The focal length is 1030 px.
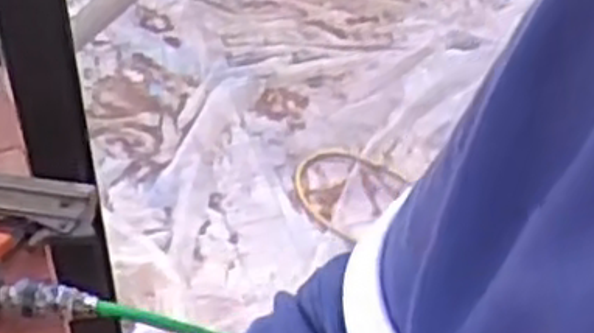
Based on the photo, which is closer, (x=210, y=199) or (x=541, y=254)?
(x=541, y=254)

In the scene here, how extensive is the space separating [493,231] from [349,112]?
5.941 feet

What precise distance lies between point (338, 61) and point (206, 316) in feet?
2.517

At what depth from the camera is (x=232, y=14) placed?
7.591ft

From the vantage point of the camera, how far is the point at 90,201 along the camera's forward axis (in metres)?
0.685

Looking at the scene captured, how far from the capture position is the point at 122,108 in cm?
202.4

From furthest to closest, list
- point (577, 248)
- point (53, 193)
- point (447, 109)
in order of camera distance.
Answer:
point (447, 109) > point (53, 193) > point (577, 248)

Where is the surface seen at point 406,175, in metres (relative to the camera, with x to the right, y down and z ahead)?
(0.203, 0.016, 1.952)

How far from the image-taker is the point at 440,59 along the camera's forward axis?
2252 mm

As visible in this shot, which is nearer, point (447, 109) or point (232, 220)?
point (232, 220)

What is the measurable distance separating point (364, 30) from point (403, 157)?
447 mm

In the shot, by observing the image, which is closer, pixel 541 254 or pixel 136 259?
pixel 541 254

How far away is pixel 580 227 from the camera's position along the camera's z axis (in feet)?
0.824

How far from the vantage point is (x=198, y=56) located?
7.128 ft

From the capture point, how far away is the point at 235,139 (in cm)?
198.7

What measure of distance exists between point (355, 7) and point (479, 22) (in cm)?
28.4

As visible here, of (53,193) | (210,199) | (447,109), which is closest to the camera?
(53,193)

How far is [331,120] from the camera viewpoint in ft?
6.688

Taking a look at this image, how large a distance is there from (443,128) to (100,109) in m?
0.688

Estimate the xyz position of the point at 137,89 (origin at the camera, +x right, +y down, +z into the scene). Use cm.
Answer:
(-32.4, -15.6, 206.8)

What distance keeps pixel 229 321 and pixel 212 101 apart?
1.800 ft

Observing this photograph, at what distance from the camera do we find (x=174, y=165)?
1890 millimetres

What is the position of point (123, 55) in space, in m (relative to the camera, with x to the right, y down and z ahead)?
(-0.367, -0.236, 2.151)
